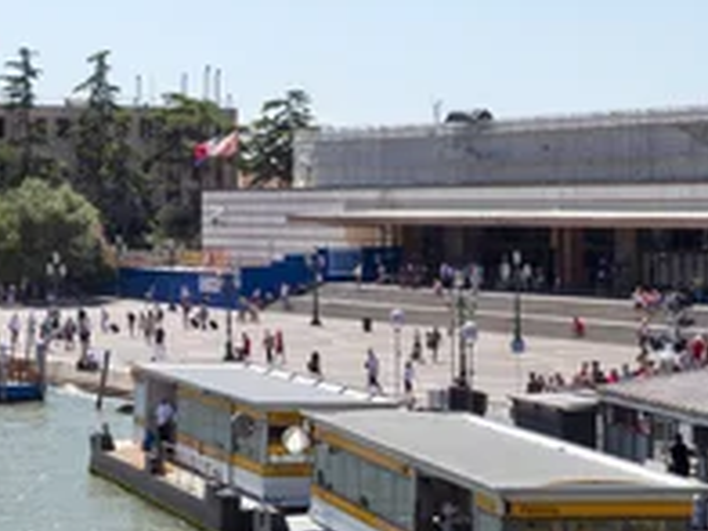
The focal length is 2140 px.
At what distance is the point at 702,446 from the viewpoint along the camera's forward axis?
34.7 metres

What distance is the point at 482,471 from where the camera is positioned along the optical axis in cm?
2866

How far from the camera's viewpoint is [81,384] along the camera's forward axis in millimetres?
70666

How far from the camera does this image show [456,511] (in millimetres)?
31003

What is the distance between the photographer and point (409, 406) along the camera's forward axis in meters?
41.8

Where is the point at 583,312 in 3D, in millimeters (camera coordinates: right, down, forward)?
(8402, 1739, 79081)

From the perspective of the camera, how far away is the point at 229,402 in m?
42.0

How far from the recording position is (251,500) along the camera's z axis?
40.5 m

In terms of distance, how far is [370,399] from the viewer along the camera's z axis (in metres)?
40.5

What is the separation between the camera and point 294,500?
39.6 m

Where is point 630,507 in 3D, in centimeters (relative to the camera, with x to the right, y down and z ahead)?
(353, 309, 2741)
